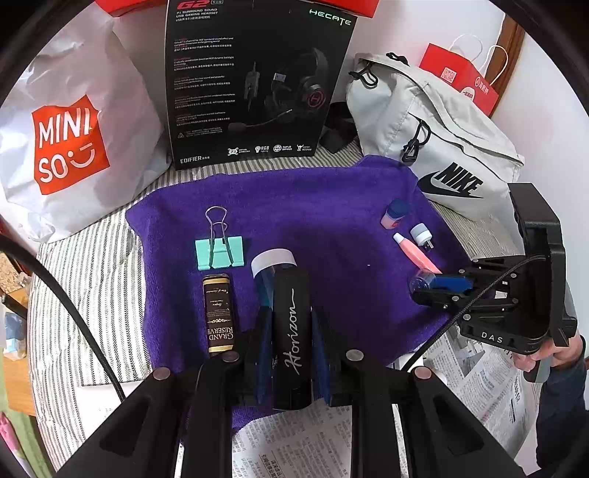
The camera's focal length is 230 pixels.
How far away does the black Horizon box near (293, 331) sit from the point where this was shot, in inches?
Roughly 4.4 inches.
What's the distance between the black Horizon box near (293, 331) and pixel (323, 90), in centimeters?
Roughly 28.3 centimeters in a straight line.
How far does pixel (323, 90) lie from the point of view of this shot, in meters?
The depth is 0.233 meters.
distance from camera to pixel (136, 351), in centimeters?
14.3 centimeters or so.
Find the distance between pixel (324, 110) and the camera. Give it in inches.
Looks like 10.3 inches.
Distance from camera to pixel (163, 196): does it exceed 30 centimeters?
No.
